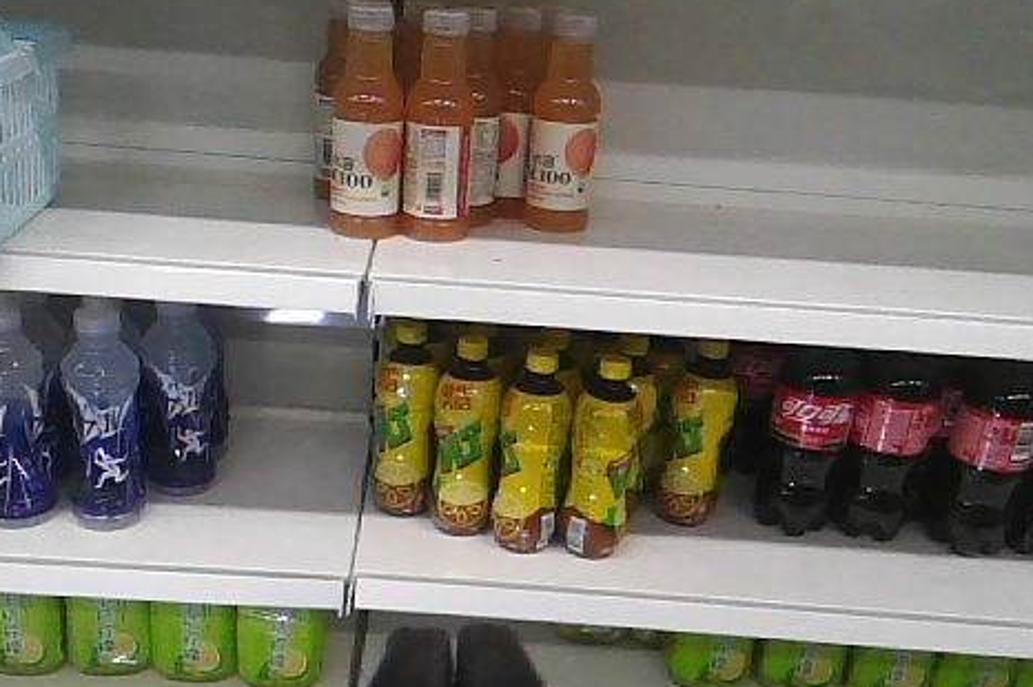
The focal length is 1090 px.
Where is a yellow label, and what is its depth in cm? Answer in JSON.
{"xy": [404, 384], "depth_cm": 108.6}
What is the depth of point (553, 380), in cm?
103.7
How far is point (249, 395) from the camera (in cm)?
113.4
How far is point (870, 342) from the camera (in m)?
0.923
